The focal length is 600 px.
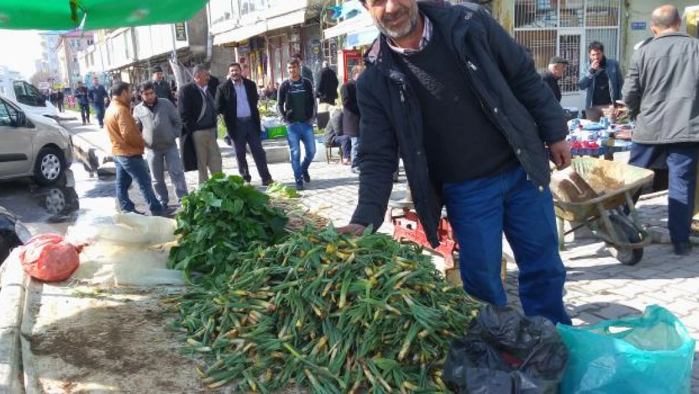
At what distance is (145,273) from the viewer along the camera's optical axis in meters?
3.72

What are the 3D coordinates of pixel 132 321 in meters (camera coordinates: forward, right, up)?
(3.19, -1.16, -0.66)

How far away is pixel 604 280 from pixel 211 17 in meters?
29.2

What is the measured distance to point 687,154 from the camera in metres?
5.07

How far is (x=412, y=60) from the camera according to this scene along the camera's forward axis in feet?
9.55

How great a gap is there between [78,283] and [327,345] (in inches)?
77.6

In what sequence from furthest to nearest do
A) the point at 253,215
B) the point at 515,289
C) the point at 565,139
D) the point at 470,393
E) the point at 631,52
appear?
the point at 631,52 > the point at 515,289 > the point at 253,215 > the point at 565,139 > the point at 470,393

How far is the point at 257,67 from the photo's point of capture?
2811cm

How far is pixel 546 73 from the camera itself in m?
8.75

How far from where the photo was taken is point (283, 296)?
101 inches

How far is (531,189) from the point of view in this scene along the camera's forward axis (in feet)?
9.89

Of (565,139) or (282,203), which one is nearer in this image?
(565,139)

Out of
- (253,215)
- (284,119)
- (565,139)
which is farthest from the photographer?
(284,119)

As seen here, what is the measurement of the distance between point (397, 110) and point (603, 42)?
15.6m

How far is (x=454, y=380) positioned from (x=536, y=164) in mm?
1192

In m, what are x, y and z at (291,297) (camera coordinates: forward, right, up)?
(2.53, -0.25, -0.43)

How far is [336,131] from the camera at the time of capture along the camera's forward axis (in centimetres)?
1146

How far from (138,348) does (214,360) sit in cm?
46

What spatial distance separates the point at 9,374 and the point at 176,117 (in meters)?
5.94

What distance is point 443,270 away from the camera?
4492 mm

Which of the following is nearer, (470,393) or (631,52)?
(470,393)

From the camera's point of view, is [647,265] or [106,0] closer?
[106,0]

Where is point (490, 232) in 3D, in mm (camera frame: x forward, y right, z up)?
(2979, 703, -176)
